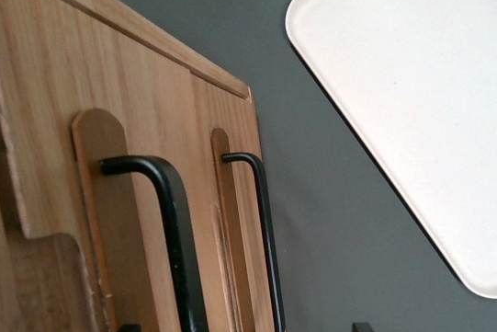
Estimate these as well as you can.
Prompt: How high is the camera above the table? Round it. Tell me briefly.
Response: It's 0.41m up.

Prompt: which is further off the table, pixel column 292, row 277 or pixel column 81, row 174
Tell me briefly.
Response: Pixel column 81, row 174 is higher.

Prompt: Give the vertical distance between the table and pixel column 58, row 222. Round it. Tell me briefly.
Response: It's 0.31m up.

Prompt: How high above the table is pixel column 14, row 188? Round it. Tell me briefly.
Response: Its height is 0.32m.

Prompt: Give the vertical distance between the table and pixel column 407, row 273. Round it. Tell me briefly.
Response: It's 0.00m up.

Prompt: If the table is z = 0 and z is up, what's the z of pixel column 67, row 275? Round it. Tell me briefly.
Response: Its height is 0.31m.

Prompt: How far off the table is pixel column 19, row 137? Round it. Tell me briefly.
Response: Its height is 0.31m.

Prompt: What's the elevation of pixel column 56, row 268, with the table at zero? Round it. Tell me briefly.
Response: Its height is 0.31m.

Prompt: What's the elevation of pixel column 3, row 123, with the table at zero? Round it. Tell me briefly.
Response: It's 0.32m up.

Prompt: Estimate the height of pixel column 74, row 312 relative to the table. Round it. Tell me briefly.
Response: It's 0.31m up.

